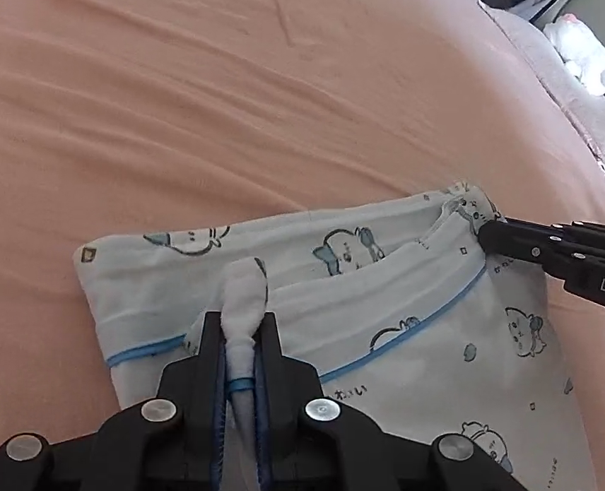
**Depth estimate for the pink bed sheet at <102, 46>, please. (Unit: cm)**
18.9

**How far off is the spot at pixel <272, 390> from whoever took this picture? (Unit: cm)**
9.0

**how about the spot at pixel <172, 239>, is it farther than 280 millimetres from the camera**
no

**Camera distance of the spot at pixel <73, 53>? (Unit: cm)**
17.5

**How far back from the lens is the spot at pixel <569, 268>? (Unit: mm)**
177

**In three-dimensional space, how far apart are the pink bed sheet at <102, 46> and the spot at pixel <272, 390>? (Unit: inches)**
7.5

